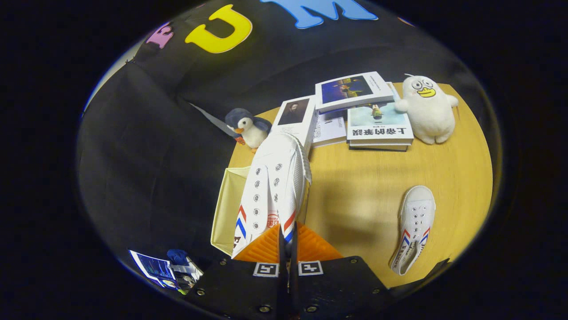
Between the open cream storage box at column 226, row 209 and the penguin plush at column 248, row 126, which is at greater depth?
The penguin plush
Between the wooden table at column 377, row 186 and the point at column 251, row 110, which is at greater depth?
The point at column 251, row 110
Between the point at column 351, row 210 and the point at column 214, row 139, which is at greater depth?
The point at column 214, row 139
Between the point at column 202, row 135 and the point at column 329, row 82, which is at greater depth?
The point at column 202, row 135
